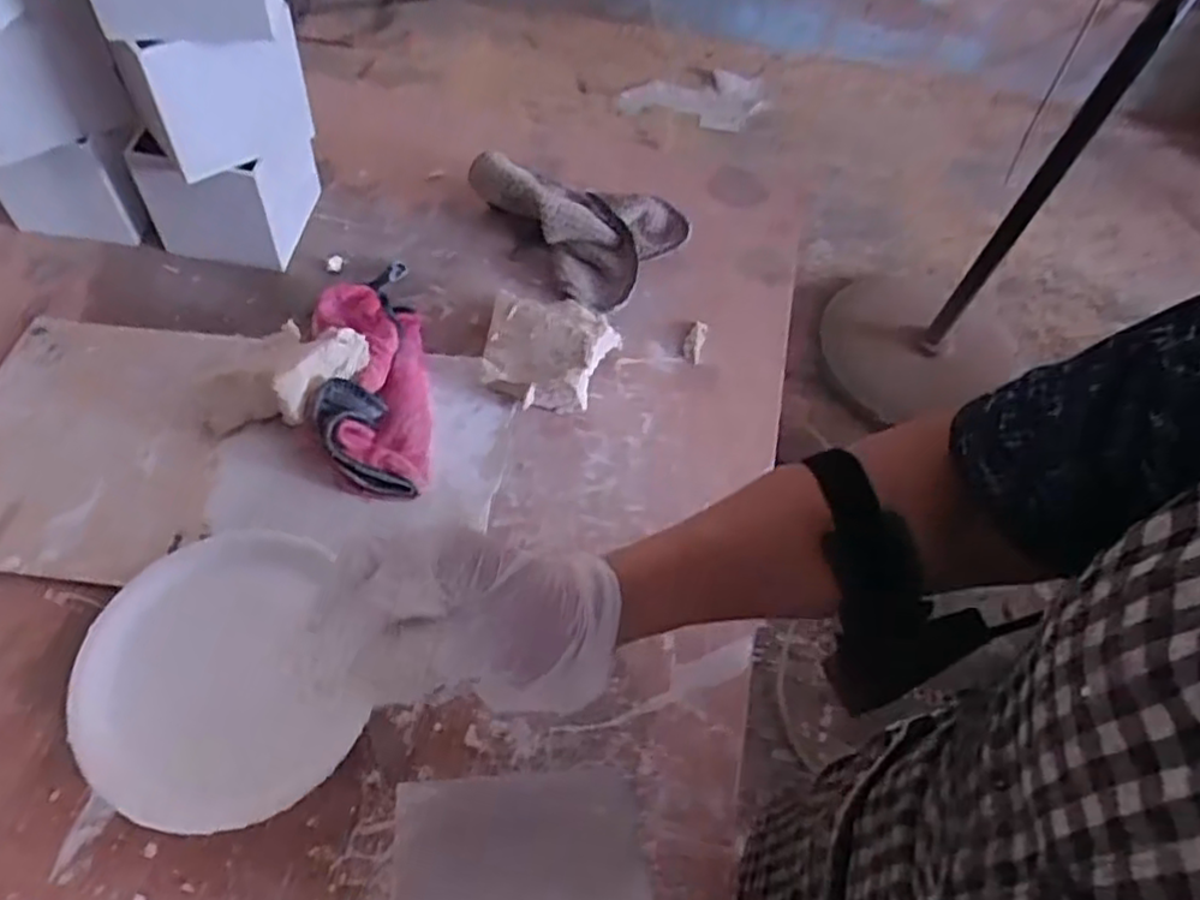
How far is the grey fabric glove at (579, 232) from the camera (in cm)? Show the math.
Edges: (467, 173), (689, 235)
Actual size ≈ 21.3 cm
Apparent size = √((689 − 467)² + (235 − 173)²) = 230 px
Focal length ≈ 800 px
Distance from the camera = focal length × actual size / apparent size = 800 × 21.3 / 230 = 74.1 cm
